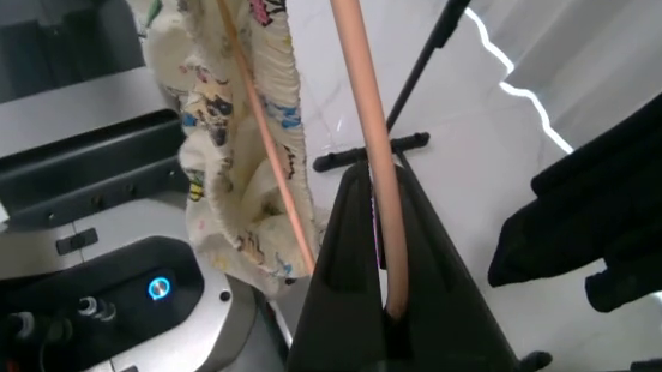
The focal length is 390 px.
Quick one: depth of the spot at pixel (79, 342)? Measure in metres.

0.271

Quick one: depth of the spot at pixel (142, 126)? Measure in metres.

0.326

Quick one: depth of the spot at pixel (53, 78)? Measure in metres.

0.327

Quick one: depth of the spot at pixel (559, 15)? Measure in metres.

1.264

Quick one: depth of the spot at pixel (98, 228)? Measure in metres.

0.294

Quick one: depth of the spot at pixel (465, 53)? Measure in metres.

1.548

